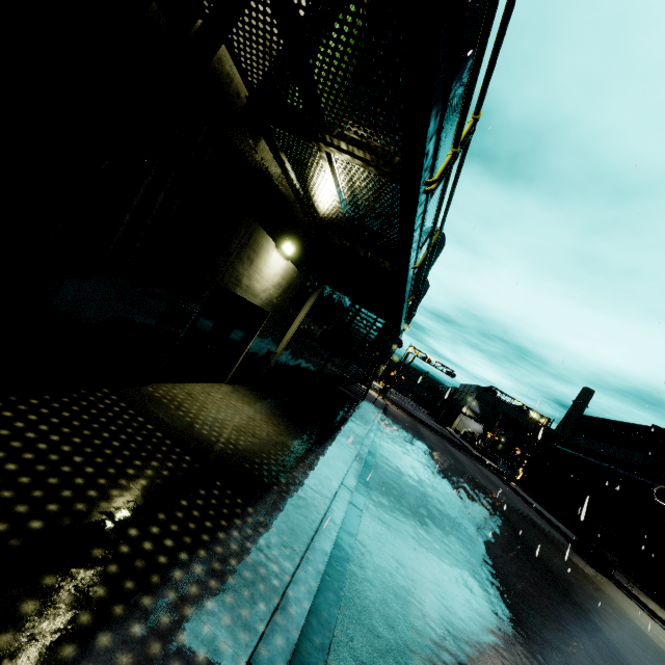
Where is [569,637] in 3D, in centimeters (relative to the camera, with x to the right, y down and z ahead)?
(562, 722, 787)

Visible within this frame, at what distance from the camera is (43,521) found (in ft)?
9.37

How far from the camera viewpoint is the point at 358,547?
6.07 metres

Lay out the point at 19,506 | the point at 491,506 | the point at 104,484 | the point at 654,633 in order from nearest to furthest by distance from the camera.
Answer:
1. the point at 19,506
2. the point at 104,484
3. the point at 654,633
4. the point at 491,506

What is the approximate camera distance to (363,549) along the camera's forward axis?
240 inches

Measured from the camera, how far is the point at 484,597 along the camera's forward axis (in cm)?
716

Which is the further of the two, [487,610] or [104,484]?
[487,610]

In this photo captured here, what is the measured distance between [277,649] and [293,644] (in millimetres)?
204

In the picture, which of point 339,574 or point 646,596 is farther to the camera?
point 646,596

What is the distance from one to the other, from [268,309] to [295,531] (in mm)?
5794

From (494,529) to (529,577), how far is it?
10.5ft

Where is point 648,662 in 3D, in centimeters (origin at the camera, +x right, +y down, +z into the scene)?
(905, 944, 952)

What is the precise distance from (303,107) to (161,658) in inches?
225

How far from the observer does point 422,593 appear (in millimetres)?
5855

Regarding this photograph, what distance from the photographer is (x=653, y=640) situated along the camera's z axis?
39.3 feet

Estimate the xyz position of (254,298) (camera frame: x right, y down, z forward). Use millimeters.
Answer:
(-1946, -838, 8250)

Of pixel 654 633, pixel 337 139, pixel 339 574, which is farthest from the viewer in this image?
pixel 654 633

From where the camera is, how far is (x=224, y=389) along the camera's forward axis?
29.7 feet

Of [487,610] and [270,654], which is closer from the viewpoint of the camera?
[270,654]

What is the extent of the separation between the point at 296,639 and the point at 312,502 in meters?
2.80

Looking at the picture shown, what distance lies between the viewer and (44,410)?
4125 millimetres

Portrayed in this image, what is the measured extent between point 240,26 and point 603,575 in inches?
1101

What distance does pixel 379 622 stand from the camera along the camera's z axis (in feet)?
14.9
